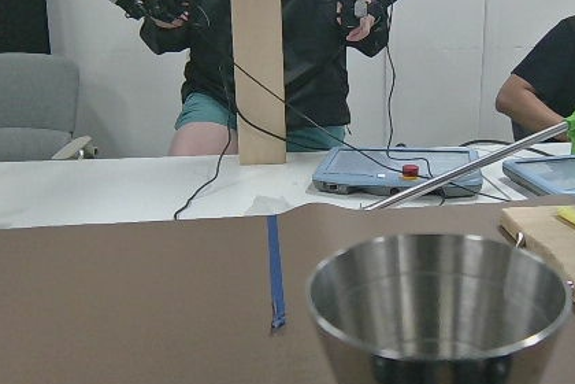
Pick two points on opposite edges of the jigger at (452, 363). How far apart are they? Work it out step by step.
True size ≈ 6.7 cm
Edge pixels: (330, 363), (544, 363)
Size in pixels = 544 - 330 = 214 px
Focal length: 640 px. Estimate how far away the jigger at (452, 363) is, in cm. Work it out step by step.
Distance from the camera = focal length · true size / size in pixels = 640 · 6.7 / 214 = 20.0 cm
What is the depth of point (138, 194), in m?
1.100
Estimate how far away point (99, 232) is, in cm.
64.3
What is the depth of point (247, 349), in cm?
43.6
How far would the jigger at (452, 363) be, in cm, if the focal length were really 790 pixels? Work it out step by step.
Distance from the camera = focal length · true size / size in pixels = 790 · 6.7 / 214 = 24.7 cm
